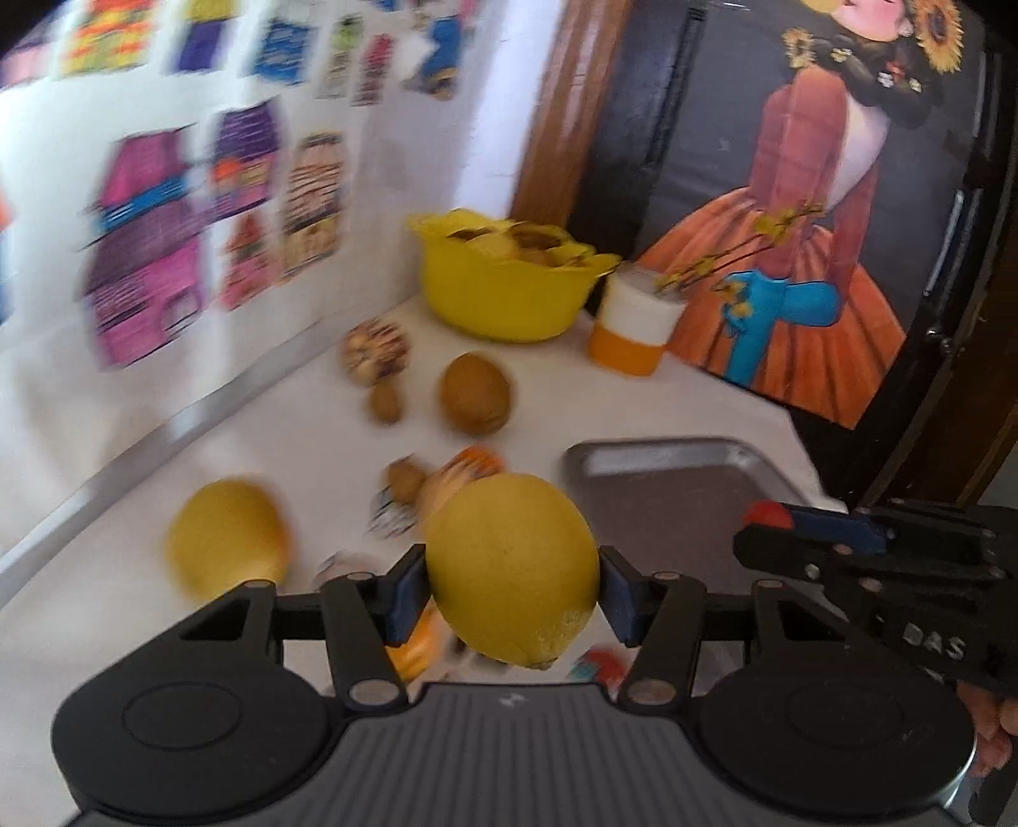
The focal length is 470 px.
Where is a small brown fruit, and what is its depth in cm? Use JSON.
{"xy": [475, 392], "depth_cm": 30.9}
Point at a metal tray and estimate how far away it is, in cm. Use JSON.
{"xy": [669, 504], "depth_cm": 32.1}
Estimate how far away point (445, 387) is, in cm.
31.6
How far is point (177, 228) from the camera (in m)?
0.170
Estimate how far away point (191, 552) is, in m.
0.147
